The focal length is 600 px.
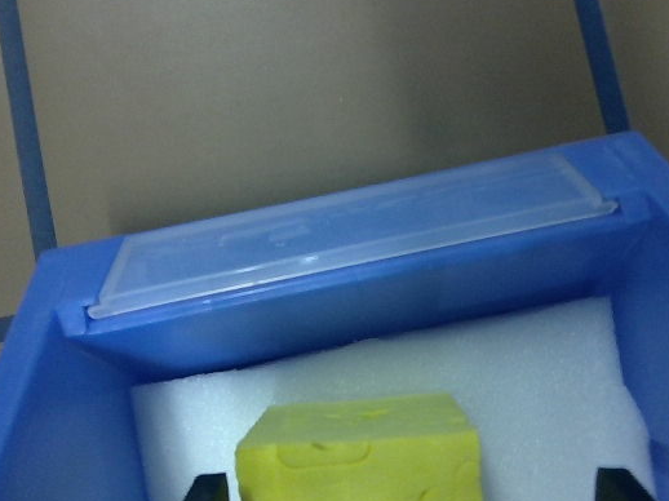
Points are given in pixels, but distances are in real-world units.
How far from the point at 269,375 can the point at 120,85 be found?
0.459ft

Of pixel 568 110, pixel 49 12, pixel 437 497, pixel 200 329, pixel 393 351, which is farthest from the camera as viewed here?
pixel 49 12

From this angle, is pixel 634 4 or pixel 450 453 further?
pixel 634 4

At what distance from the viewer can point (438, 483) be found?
141 mm

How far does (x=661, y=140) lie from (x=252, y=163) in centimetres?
16.8

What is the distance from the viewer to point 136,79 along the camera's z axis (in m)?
0.258

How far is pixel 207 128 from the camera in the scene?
253 millimetres

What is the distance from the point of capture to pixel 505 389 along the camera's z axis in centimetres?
20.2

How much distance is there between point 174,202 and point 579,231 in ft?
0.522

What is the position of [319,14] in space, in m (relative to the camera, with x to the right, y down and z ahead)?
(-0.006, -0.099, 0.255)

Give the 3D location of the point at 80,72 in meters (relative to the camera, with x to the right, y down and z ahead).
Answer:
(-0.107, -0.075, 0.260)

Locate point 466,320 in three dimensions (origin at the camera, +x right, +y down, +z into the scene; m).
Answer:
(0.047, 0.025, 0.209)

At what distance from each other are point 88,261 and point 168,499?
85 mm

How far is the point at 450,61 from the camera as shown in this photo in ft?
0.816

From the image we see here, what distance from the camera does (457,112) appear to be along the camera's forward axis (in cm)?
24.6

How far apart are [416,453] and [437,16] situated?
18.4 centimetres

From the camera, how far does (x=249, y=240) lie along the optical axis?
0.189 meters

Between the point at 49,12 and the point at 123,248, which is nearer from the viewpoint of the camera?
the point at 123,248

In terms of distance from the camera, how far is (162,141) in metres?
0.254

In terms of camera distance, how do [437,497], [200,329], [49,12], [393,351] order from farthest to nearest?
1. [49,12]
2. [393,351]
3. [200,329]
4. [437,497]

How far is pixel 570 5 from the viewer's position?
24.7 centimetres

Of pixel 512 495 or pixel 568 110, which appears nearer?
pixel 512 495

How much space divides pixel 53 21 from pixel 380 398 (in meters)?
0.209
